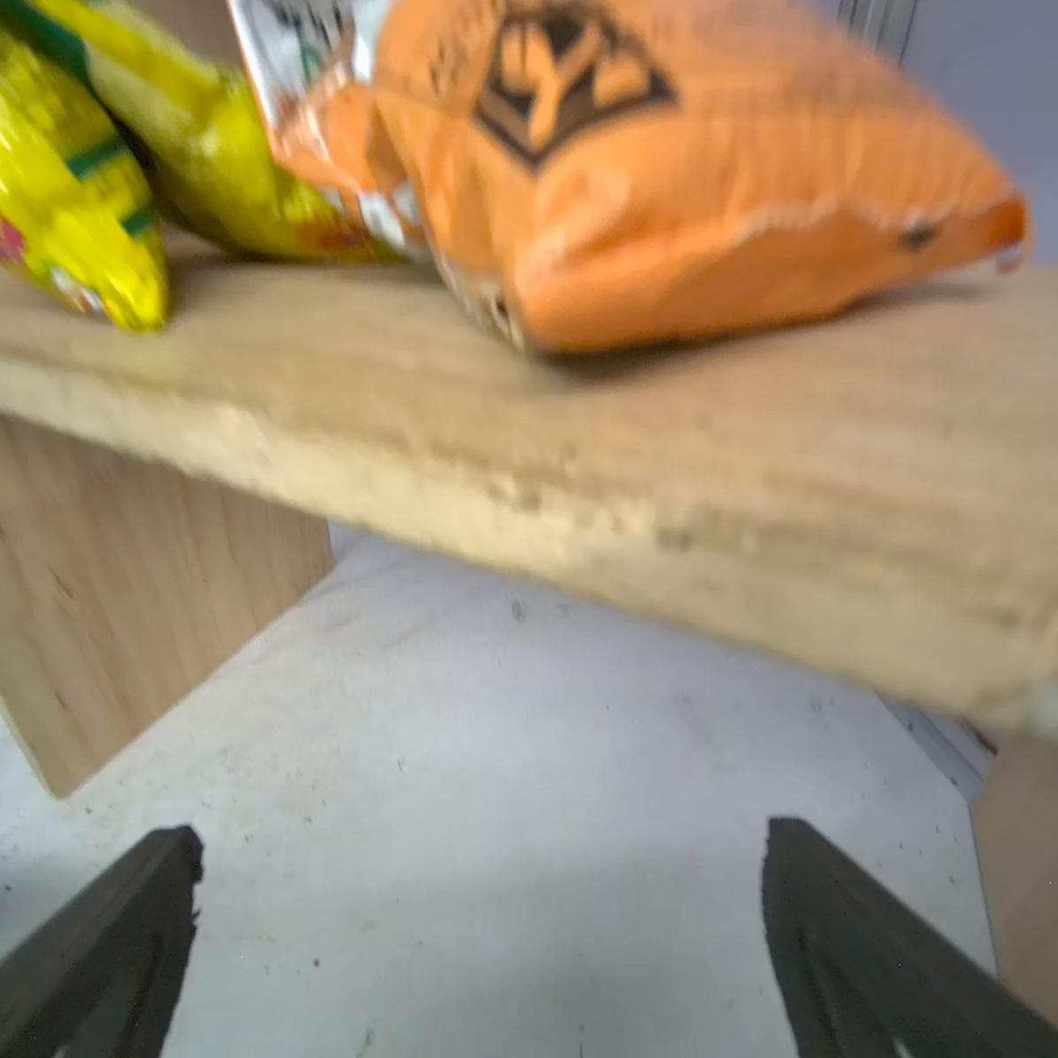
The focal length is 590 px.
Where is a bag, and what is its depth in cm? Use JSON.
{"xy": [653, 170], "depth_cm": 7.7}
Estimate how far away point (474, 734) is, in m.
0.31
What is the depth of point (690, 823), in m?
0.27
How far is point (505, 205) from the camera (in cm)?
8.3
